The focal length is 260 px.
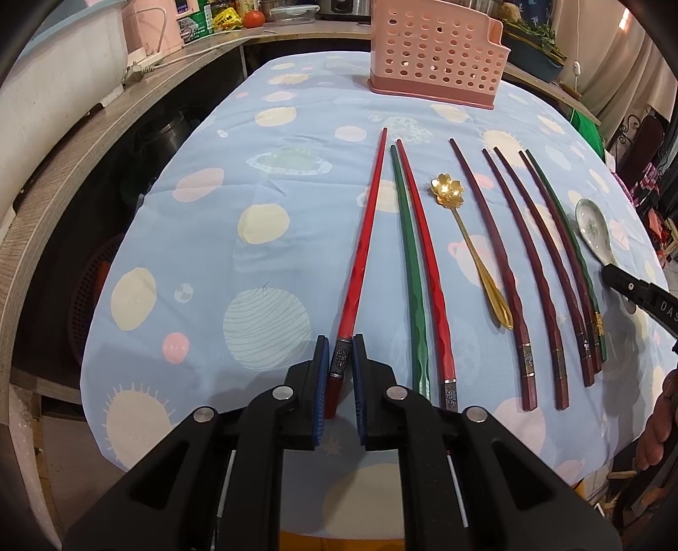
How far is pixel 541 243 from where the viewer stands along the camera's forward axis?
0.528 ft

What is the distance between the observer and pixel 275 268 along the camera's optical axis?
149 mm

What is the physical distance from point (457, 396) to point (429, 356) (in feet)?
0.09

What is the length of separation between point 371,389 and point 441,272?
0.309ft

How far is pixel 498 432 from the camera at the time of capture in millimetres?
52

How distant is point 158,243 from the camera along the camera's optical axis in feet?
0.52

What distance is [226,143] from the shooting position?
21.6 cm

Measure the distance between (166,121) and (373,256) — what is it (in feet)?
1.69

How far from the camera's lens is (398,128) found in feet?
0.74

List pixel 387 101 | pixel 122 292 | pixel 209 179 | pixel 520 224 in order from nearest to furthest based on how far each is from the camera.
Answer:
pixel 122 292, pixel 520 224, pixel 209 179, pixel 387 101

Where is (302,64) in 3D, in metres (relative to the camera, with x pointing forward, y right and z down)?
(0.350, -0.067, -0.376)

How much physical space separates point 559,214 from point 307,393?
25.6 cm

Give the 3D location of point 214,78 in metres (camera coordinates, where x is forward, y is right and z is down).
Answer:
(0.428, -0.294, -0.462)

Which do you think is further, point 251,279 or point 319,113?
point 319,113

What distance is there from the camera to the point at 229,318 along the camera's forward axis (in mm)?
134

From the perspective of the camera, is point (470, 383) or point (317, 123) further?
point (317, 123)

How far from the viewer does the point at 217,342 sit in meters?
0.13
